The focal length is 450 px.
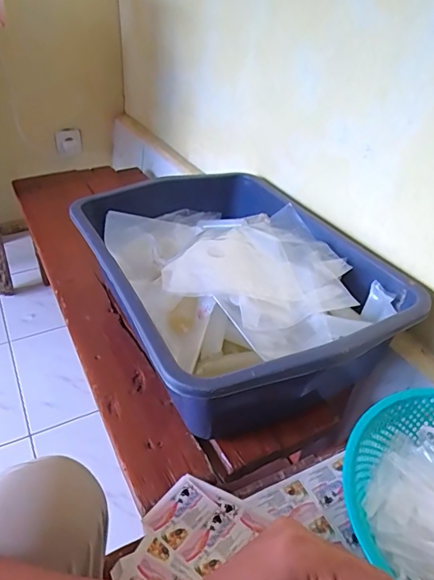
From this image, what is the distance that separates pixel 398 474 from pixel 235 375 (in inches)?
7.24

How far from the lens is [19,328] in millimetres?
1149

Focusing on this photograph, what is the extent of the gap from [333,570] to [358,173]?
576 mm

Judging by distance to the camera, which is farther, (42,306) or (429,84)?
(42,306)

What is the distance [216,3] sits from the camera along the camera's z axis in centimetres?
92.7

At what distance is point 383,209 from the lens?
651 millimetres

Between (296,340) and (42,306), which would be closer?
(296,340)

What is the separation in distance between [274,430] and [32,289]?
36.93 inches

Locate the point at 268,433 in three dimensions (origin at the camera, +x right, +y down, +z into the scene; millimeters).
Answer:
(64, 178, 566)

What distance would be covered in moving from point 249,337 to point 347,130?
0.367 m

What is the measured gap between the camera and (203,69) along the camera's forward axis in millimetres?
1058

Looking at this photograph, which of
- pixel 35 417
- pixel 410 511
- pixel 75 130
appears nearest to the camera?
pixel 410 511

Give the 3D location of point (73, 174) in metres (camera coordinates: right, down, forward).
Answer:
(-0.404, -0.325, 1.256)

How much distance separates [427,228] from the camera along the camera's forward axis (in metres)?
0.606

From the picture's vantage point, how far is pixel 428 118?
567mm

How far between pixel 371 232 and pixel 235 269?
22.1 cm

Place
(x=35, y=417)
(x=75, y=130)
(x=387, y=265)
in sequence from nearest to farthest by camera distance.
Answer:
(x=387, y=265)
(x=35, y=417)
(x=75, y=130)

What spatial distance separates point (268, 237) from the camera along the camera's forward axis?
73.1cm

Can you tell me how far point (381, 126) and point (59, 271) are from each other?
2.003ft

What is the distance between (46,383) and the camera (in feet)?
3.329

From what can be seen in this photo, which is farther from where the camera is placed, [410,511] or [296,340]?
[296,340]

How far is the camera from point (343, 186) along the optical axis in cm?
72.1

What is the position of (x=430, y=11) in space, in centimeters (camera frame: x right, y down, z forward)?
(25.6, -33.4, 54.3)
